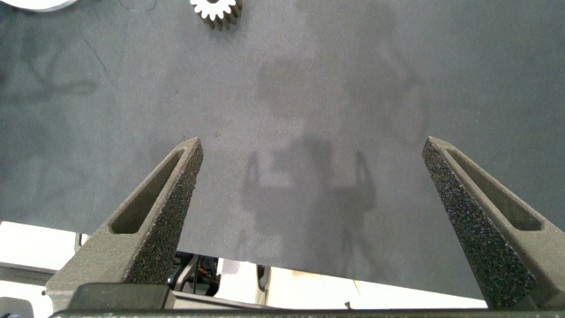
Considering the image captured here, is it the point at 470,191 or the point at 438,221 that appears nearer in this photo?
the point at 470,191

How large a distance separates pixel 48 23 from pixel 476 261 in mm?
396

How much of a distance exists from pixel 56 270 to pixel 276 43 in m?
0.366

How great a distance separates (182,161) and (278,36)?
0.698 ft

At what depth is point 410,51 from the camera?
27.6 cm

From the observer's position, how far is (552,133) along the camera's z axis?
27.8 centimetres

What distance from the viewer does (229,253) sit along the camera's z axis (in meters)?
0.299

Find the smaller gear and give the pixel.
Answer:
(216,9)

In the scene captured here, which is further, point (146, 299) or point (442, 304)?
point (442, 304)

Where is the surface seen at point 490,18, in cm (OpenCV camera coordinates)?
(19.5, -13.4, 27.2)

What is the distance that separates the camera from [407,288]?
0.969ft

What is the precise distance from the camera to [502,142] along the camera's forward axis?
0.280 metres

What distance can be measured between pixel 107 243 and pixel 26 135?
12.62 inches

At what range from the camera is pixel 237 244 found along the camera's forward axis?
0.298 meters

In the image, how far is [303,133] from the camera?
0.287 m

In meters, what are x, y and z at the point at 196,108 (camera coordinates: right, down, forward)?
(-0.090, -0.052, 0.288)

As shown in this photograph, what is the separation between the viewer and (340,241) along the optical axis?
0.965ft

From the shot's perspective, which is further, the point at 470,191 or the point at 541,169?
the point at 541,169
